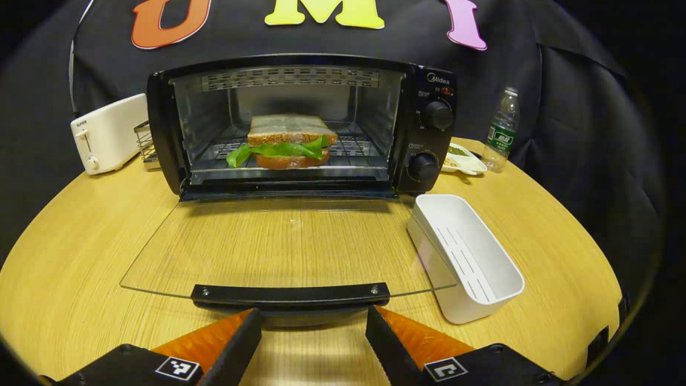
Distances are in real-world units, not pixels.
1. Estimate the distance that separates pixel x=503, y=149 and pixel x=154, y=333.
637 mm
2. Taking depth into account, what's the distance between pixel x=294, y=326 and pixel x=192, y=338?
91 mm
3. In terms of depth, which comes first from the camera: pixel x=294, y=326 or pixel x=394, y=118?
pixel x=294, y=326
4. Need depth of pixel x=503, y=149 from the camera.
422 mm
